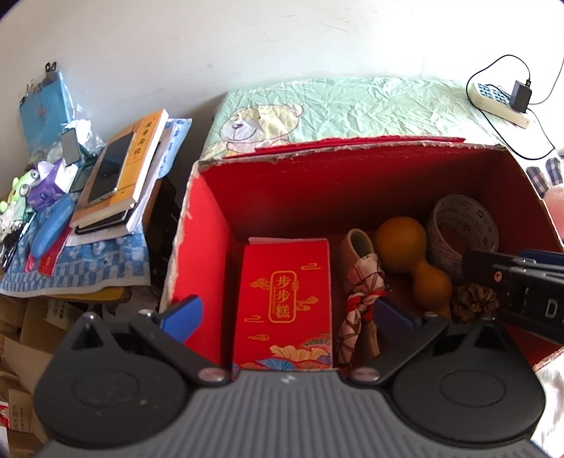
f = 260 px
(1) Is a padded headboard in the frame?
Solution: no
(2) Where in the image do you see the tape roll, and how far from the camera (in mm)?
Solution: 462,229, 264 millimeters
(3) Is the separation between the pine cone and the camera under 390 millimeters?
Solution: yes
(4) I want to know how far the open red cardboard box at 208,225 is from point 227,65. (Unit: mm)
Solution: 463 millimeters
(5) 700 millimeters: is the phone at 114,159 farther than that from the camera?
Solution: no
